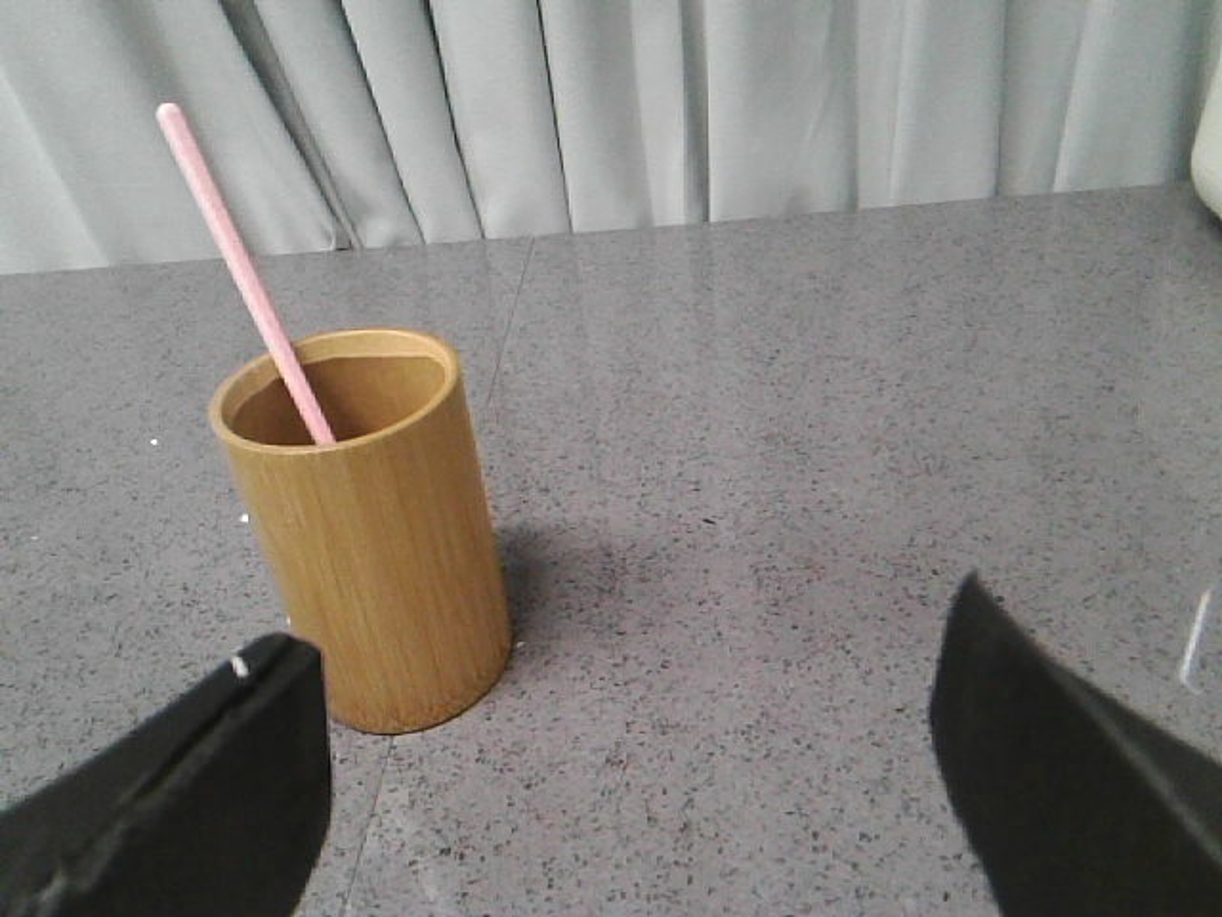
Q: distance between the cup @ 371,524 and the salmon-pink chopstick @ 172,119, in millimetres? Answer in JSON.
Answer:
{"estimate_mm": 150}
would the cup @ 371,524 be more than 200mm across
Answer in JSON.
Answer:
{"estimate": false}
What is the distance between the camera and the salmon-pink chopstick @ 172,119, in millimetres? Answer in JSON.
Answer:
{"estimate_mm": 313}
